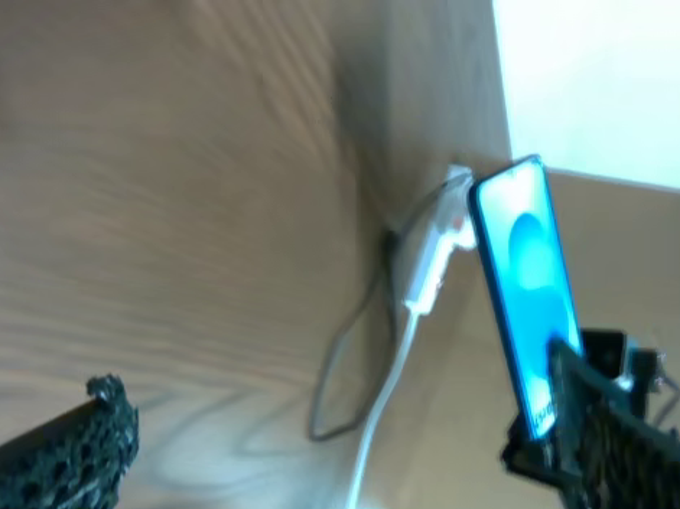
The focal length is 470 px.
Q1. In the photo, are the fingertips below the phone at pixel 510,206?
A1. Yes.

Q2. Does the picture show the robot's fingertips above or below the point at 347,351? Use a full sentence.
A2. The robot's fingertips appear below the point at 347,351 in the picture.

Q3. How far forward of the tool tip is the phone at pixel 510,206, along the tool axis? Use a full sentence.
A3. Along the tool axis, the phone at pixel 510,206 sits beyond the tool tip by 179 mm.

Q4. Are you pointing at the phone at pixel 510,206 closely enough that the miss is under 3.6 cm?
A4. No.

